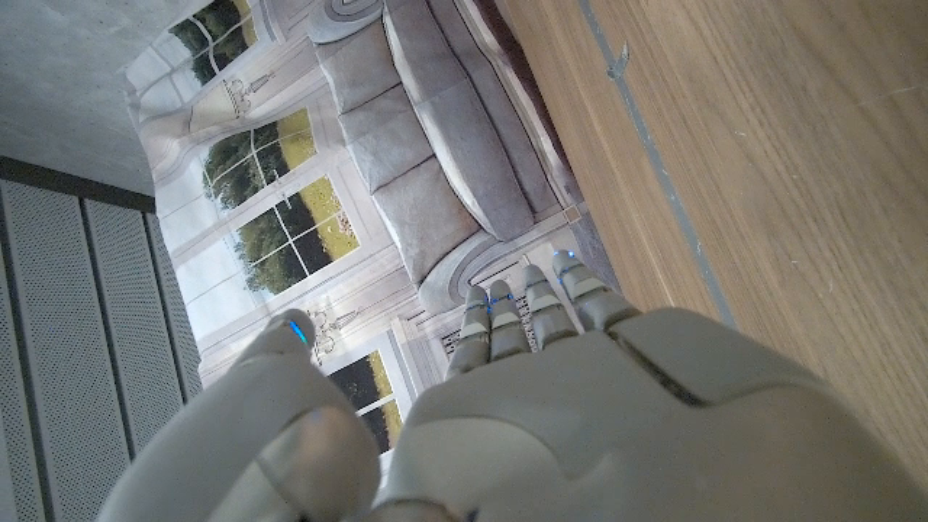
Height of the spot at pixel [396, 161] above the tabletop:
12.1 inches
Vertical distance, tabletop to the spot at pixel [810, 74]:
0.0 inches
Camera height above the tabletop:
6.9 inches
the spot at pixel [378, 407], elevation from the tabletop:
19.5 inches
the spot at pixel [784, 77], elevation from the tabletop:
0.0 inches
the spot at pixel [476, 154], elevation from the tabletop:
6.1 inches
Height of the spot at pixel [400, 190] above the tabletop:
12.7 inches
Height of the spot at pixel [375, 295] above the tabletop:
17.5 inches
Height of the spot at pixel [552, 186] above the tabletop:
1.6 inches
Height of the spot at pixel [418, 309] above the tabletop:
14.4 inches
